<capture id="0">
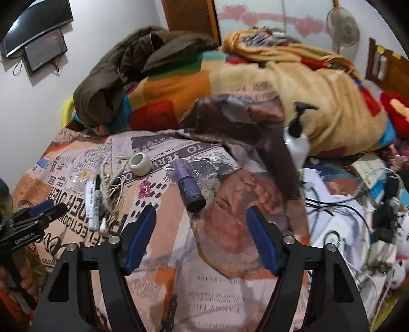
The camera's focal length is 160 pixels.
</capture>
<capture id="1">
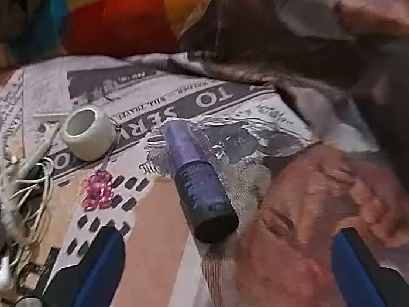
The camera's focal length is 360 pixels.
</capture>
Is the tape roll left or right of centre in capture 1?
left
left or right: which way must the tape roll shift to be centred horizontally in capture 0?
right
